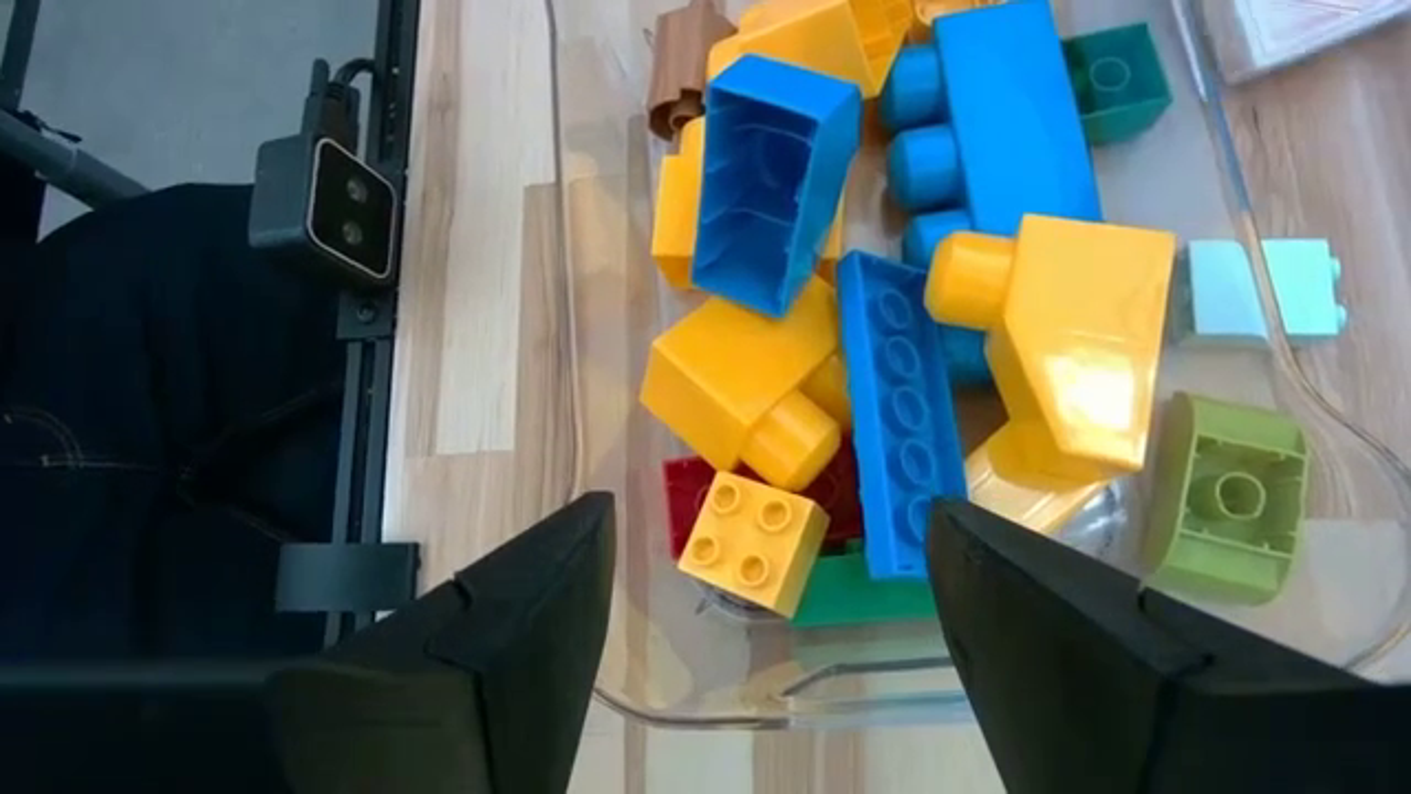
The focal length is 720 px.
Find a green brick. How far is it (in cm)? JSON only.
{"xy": [1231, 453], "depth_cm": 21.3}
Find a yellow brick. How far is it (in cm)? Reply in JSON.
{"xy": [761, 528], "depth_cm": 20.2}
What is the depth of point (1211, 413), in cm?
21.7
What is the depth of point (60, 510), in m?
0.511
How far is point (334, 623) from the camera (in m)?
0.270
